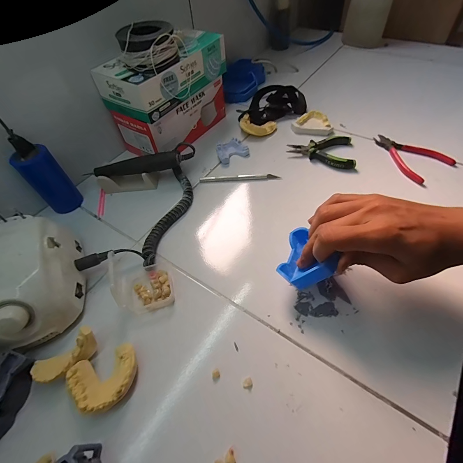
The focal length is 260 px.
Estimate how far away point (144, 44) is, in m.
0.364
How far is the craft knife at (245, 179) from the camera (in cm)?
44.6
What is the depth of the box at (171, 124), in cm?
50.7
